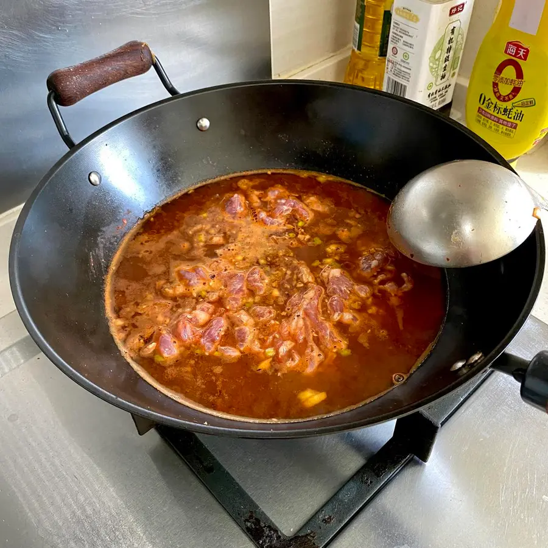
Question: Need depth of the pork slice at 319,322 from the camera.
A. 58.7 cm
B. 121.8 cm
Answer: A

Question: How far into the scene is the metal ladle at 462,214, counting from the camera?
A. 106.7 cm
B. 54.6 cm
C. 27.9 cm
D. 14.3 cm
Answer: B

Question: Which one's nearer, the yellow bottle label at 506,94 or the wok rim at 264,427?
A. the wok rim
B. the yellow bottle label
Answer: A

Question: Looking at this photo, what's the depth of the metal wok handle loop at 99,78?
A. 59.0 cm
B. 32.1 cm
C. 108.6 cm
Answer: A

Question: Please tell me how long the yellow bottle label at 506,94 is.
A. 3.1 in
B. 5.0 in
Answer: A

